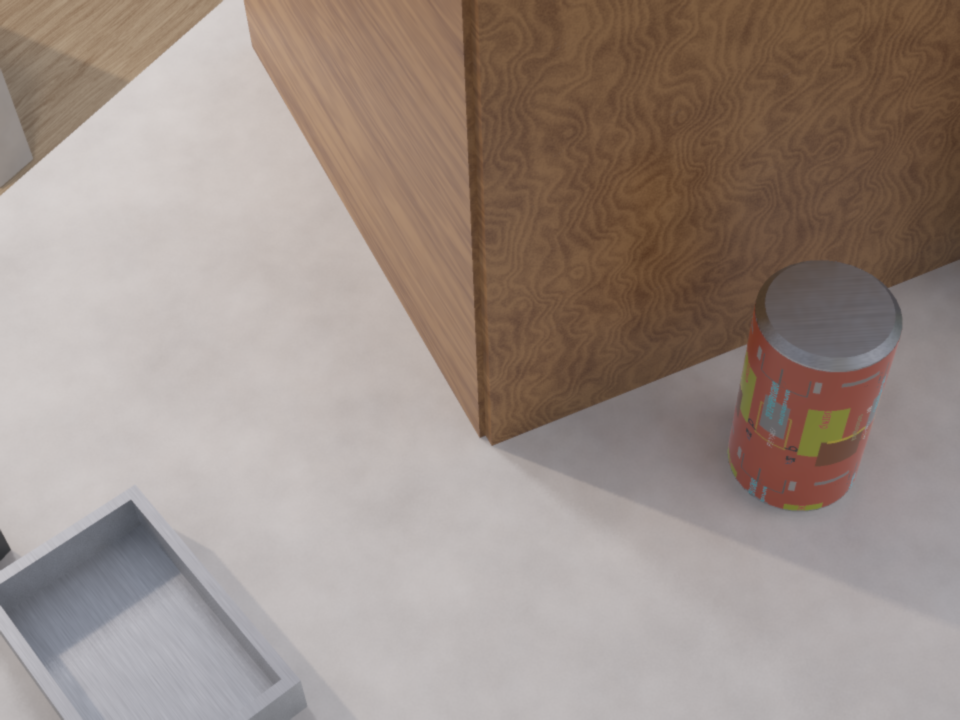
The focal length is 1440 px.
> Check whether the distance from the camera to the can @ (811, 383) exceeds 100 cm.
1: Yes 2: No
2: No
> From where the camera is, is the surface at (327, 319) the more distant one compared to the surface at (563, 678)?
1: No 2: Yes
2: Yes
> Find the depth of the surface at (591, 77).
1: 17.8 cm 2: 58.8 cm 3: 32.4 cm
2: 58.8 cm
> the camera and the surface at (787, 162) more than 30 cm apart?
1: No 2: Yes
2: Yes
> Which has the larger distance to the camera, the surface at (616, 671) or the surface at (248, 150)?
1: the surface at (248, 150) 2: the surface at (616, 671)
1: the surface at (248, 150)
